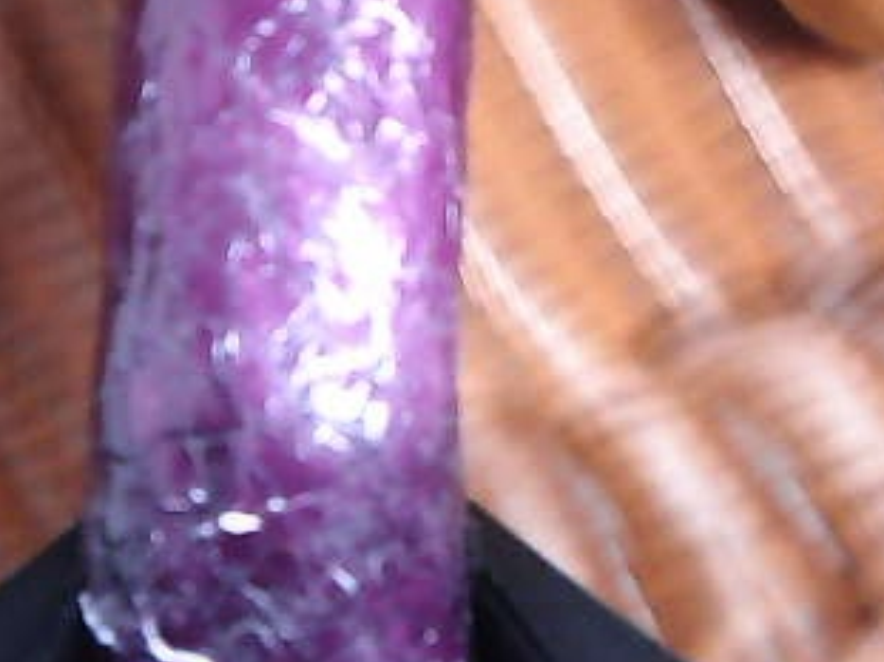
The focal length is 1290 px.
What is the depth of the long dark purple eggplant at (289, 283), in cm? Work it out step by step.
Physical span ≈ 2.5 cm
Edges: (115, 285), (459, 283)
Span in pixels = sqrt((459 - 115)^2 + (285 - 283)^2) = 344 px
Distance from the camera = focal length * physical span / span in pixels = 1290 * 2.5 / 344 = 9.4 cm
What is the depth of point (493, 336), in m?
0.189
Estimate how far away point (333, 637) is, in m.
0.087
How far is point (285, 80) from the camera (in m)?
0.089
